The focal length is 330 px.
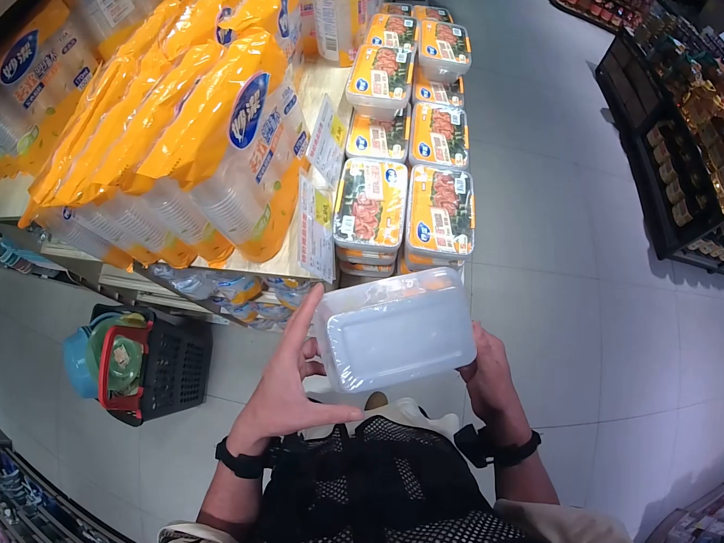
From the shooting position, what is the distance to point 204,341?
50.54 inches

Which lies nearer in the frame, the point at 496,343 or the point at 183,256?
the point at 496,343

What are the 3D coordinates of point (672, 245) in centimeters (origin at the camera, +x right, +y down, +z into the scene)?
(203.2, -18.1, 146.0)

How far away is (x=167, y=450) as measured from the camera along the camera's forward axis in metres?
1.20

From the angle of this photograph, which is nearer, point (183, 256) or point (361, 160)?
point (183, 256)

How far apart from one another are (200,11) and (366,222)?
50.8 centimetres

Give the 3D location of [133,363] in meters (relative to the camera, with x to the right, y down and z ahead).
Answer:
(-0.695, 0.274, 0.802)

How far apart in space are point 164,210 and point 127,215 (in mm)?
63

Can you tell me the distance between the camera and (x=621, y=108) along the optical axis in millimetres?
1872

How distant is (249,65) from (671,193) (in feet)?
8.03

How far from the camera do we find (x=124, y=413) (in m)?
0.79

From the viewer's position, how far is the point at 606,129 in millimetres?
1861

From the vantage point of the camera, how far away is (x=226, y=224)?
410 millimetres

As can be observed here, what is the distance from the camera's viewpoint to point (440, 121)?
624 mm

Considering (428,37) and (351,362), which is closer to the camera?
(351,362)

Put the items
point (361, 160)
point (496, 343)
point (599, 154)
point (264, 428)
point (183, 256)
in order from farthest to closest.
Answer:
point (599, 154) > point (361, 160) > point (183, 256) > point (496, 343) > point (264, 428)

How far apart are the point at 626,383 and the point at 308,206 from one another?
2174 millimetres

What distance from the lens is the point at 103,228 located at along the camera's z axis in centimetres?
38.5

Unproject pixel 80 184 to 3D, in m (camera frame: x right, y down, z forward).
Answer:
(-0.348, -0.108, 0.289)

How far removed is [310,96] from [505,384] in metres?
0.65

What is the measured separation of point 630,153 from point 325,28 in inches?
97.54

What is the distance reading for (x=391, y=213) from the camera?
0.56 metres

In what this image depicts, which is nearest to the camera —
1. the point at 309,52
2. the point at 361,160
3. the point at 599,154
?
the point at 361,160
